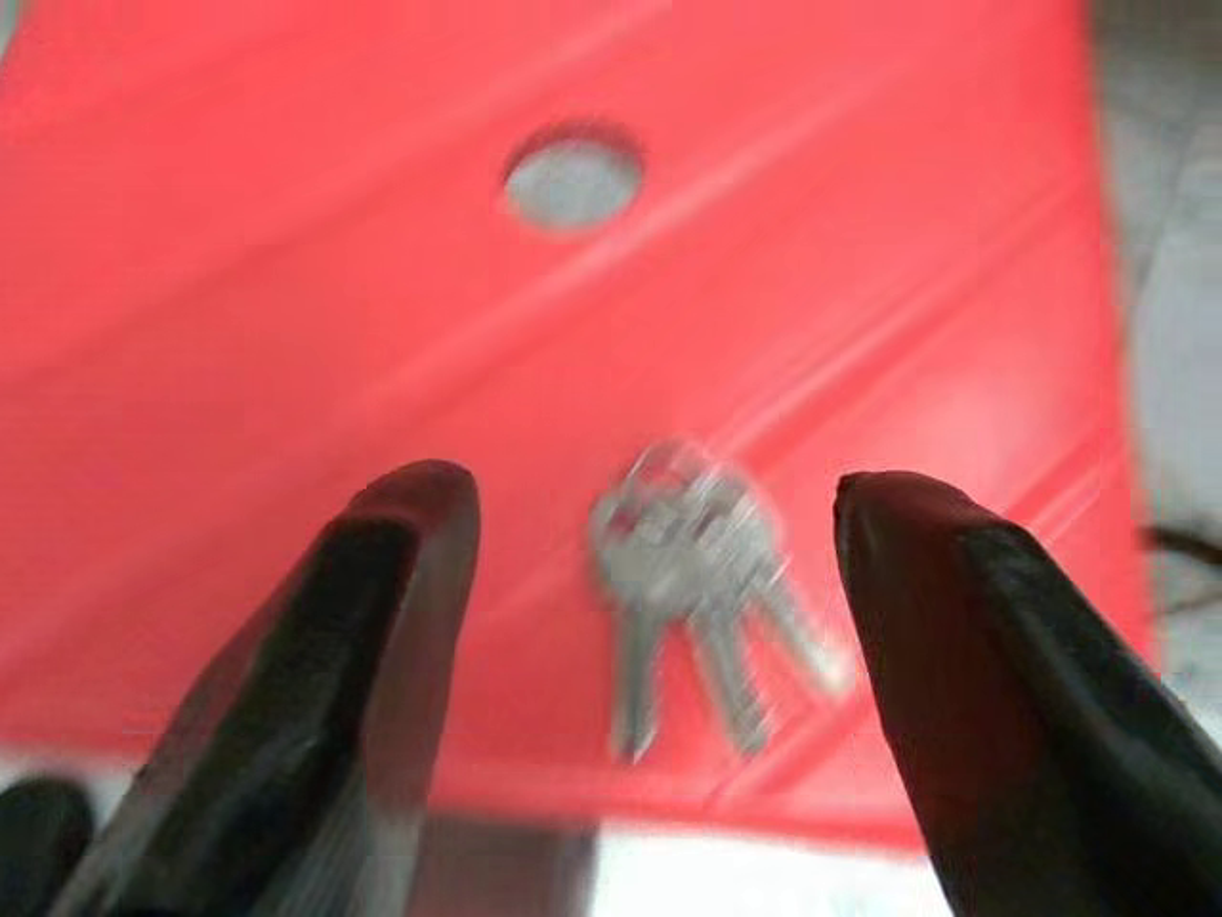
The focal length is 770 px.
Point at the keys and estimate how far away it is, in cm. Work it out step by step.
Pixel: (692, 574)
Edges: (698, 451), (735, 749)
Size in the image = √((735 − 698)² + (749 − 451)²) = 300 px
Actual size ≈ 5.5 cm
Depth = focal length × actual size ÷ size in the image = 770 × 5.5 ÷ 300 = 14.1 cm
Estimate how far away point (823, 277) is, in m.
0.168
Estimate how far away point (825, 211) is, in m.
0.173
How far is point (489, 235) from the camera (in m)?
0.169
